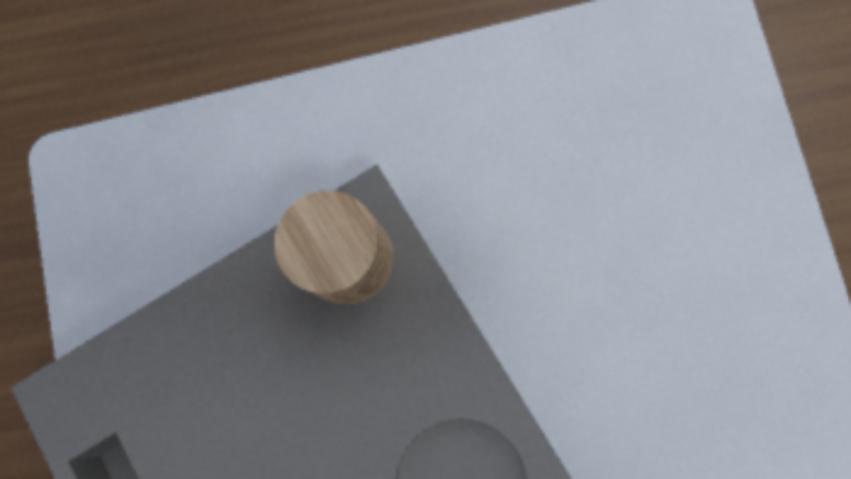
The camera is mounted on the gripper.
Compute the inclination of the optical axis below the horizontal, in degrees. 78 degrees.
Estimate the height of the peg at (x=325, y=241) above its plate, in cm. 3.5 cm.
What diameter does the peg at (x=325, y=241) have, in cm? 3.2 cm.
